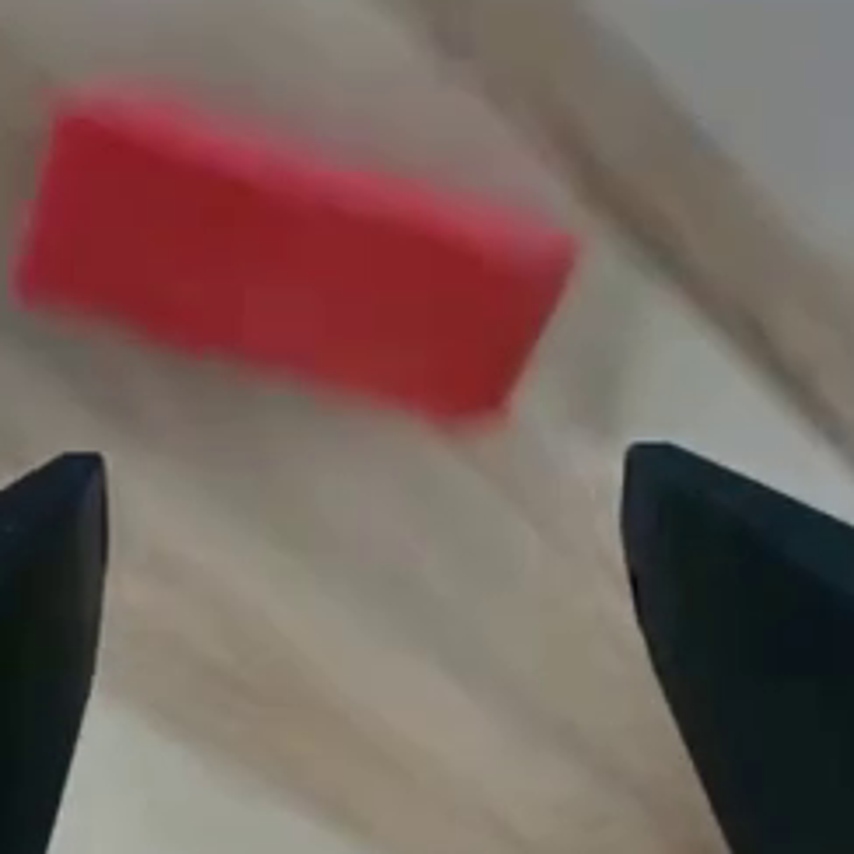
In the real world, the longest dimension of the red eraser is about 50 millimeters.
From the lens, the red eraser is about 105 millimeters away.
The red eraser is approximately 23 millimeters in width.
